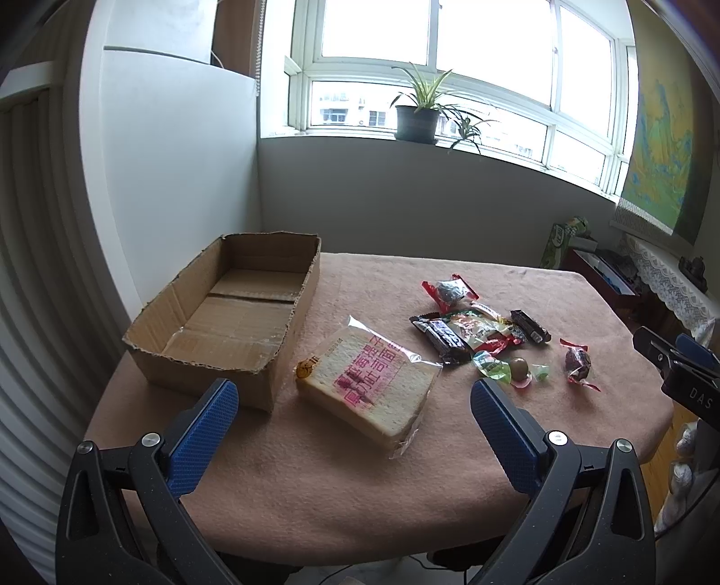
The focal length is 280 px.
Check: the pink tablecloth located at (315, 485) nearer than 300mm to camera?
Yes

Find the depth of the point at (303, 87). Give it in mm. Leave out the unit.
1170

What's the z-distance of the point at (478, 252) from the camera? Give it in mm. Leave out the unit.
962

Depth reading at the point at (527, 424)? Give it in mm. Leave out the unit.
69

